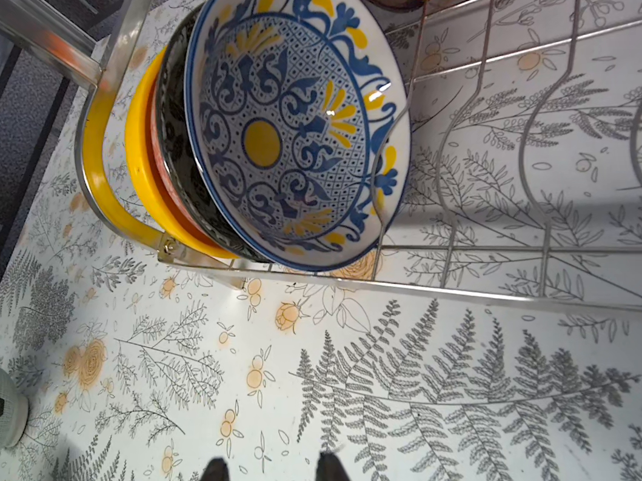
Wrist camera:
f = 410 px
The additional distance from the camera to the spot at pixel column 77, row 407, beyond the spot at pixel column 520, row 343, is 16.5cm.
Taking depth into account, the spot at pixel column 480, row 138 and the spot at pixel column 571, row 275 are 8.4cm apart.
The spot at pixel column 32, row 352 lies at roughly 44.3cm from the camera.
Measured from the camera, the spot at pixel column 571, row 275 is 19.6cm away.
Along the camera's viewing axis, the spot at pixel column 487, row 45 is 25.6cm out.
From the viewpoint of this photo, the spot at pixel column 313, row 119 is 22.7cm away.
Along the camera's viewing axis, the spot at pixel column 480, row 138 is 24.1cm out.
